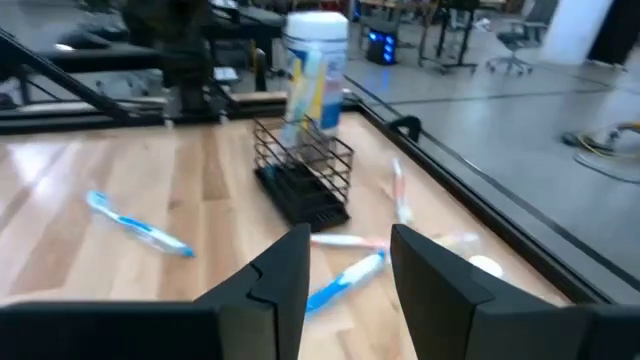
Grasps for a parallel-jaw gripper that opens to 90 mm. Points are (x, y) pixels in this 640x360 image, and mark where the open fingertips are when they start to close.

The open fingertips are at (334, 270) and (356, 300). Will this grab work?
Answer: Yes

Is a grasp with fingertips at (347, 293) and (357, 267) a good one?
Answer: No

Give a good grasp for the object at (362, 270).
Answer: [[339, 272], [362, 293]]

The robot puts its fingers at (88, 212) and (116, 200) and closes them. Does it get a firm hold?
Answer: No

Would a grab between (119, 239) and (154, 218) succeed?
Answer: Yes

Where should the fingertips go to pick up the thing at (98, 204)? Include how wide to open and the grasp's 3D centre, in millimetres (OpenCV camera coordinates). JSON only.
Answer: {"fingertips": [[119, 234], [146, 219]], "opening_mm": 34, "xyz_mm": [-228, 54, 390]}

